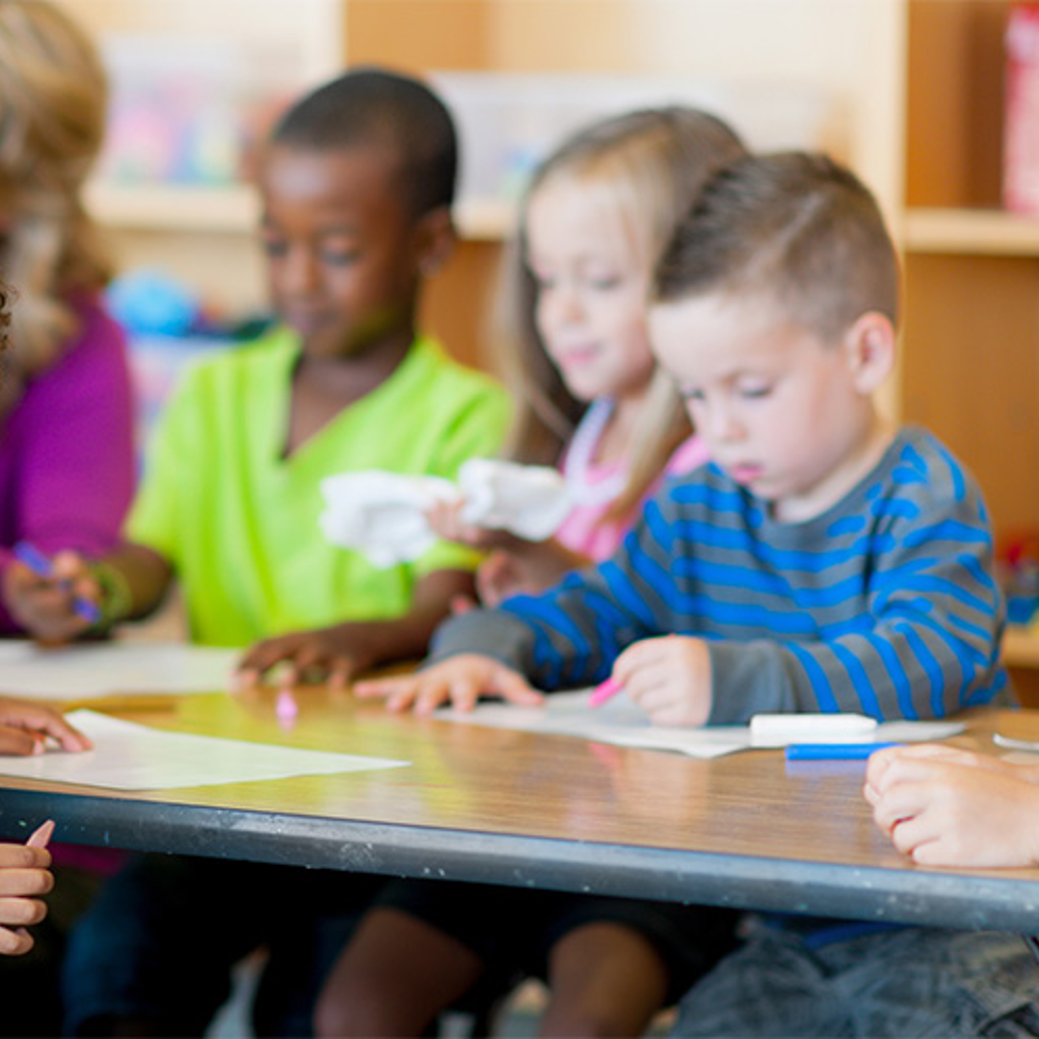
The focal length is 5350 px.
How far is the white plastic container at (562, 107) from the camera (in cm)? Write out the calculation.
Edge pixels: (457, 135), (819, 135)
True size ≈ 32.9 cm
Apparent size = 819 − 457 = 362 px
Depth = focal length × true size ÷ apparent size = 5350 × 32.9 ÷ 362 = 486.2 cm
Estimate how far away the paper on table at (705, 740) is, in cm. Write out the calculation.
Edge pixels: (437, 714), (963, 730)
True size ≈ 35.8 cm
Apparent size = √((963 − 437)² + (730 − 714)²) = 526 px
Depth = focal length × true size ÷ apparent size = 5350 × 35.8 ÷ 526 = 364.1 cm
